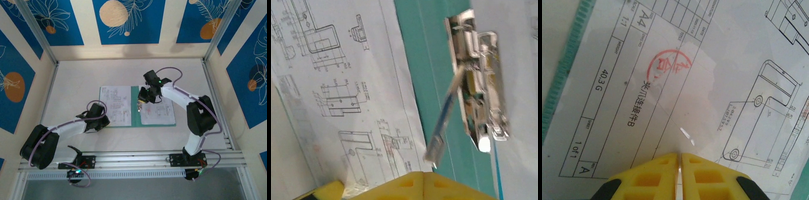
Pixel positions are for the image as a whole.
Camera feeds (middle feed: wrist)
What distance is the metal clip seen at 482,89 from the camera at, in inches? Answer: That's 6.0 inches.
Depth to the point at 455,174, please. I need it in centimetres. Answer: Looks like 19.0 centimetres.
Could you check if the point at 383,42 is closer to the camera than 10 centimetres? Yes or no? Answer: no
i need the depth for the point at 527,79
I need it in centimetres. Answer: 13.4 centimetres or so.
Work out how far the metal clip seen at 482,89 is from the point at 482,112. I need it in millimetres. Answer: 16 millimetres
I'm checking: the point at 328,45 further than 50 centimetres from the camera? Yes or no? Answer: no
